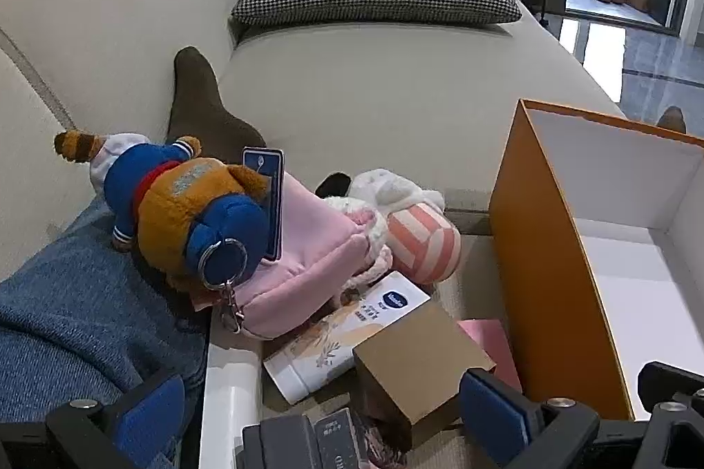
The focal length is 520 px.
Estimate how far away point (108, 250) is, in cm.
27.0
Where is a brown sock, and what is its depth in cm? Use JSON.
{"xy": [200, 116], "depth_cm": 51.4}
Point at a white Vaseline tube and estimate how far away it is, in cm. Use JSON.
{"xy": [319, 353], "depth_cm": 29.8}
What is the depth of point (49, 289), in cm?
22.4
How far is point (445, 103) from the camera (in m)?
0.599
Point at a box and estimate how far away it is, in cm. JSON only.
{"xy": [633, 250], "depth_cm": 40.8}
